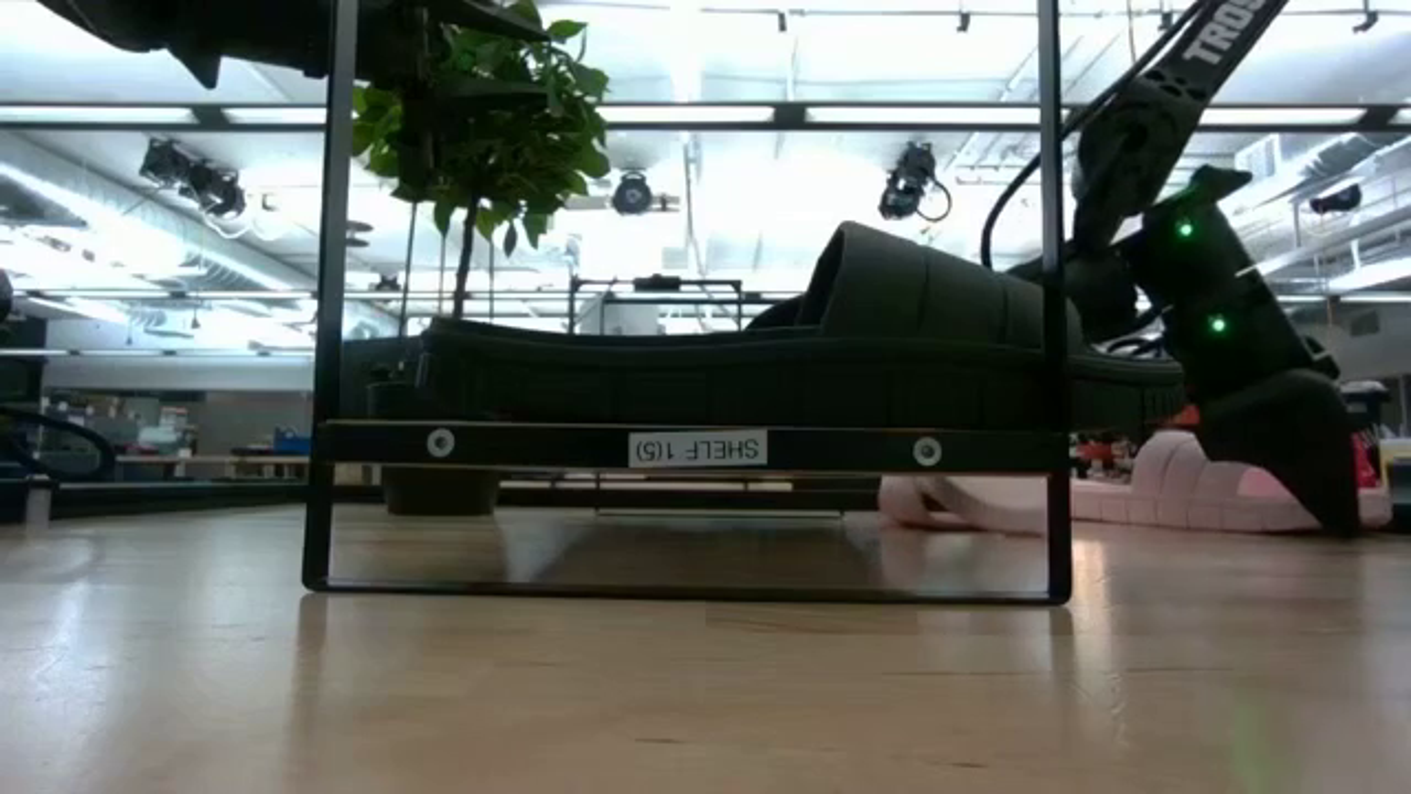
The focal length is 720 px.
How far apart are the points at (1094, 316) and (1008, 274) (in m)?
0.06
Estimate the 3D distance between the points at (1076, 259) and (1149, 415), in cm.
10.5
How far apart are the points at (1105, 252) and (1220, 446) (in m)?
0.14
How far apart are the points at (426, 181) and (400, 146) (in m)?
0.03
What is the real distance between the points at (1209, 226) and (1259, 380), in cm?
9.3
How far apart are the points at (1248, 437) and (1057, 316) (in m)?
0.12
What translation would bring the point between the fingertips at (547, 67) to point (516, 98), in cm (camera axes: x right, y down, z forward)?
-2.1, 2.1, 0.0
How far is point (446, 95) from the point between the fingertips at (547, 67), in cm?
6.9
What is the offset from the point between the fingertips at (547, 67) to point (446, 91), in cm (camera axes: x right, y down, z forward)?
-6.7, 1.7, -0.2
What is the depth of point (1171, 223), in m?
0.42
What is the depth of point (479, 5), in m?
0.44
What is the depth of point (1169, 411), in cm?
44.4
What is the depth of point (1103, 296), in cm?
43.5
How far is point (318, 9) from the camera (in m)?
0.43
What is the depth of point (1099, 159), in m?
0.43
